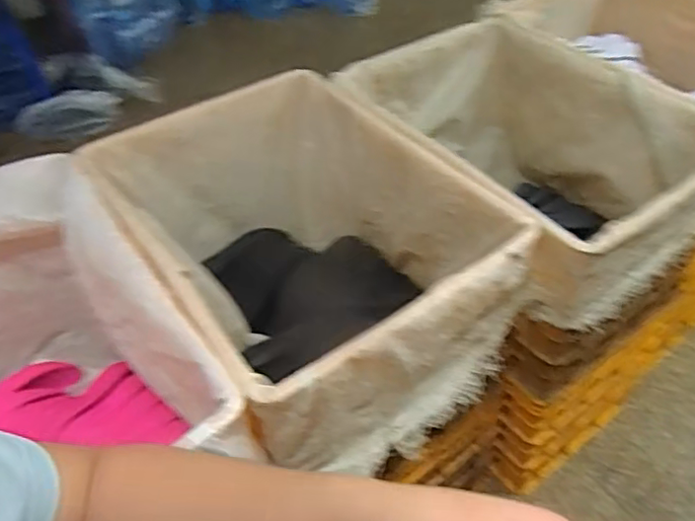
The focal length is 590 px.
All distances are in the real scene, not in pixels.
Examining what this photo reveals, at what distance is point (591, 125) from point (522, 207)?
46.2 cm

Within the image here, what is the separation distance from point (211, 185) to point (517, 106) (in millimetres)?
697

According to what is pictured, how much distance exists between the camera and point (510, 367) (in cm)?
105.4

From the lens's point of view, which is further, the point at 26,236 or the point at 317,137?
the point at 317,137

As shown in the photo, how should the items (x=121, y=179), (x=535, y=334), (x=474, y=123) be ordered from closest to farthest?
(x=535, y=334) → (x=121, y=179) → (x=474, y=123)

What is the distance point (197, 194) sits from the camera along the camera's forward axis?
1261mm

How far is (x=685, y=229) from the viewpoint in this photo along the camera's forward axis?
0.943 metres

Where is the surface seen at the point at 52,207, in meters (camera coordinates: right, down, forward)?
(-0.455, -0.082, 0.978)

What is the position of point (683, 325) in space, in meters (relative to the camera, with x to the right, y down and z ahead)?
(0.900, 0.173, 1.484)

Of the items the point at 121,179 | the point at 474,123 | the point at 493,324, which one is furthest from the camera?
the point at 474,123

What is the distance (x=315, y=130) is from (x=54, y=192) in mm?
472

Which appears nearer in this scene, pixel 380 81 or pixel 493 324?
pixel 493 324

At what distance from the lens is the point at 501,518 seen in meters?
0.254

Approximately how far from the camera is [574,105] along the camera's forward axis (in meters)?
1.187

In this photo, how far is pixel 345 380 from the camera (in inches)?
27.89

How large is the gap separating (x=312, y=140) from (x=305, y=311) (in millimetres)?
345

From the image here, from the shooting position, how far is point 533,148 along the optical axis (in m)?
1.331

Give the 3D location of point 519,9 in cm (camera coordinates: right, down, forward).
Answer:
(42.6, -62.1, 142.2)

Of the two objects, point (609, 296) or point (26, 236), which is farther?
point (26, 236)

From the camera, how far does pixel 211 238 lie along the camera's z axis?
1.300m

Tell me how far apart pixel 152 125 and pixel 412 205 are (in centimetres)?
52.8

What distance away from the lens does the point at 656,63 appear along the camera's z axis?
147.6 cm

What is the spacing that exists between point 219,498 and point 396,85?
1077 millimetres
